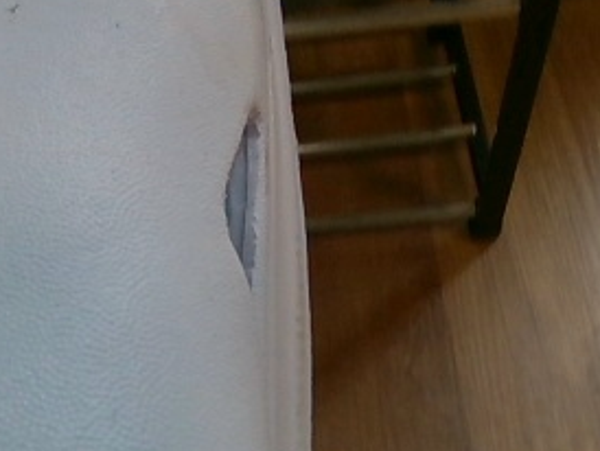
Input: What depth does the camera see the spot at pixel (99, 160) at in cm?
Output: 8.0cm
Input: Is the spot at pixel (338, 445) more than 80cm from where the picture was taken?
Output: No
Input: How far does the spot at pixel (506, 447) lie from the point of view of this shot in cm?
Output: 51.9cm
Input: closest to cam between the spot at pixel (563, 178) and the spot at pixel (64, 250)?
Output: The spot at pixel (64, 250)
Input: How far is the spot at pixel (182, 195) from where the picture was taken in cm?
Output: 8.3cm
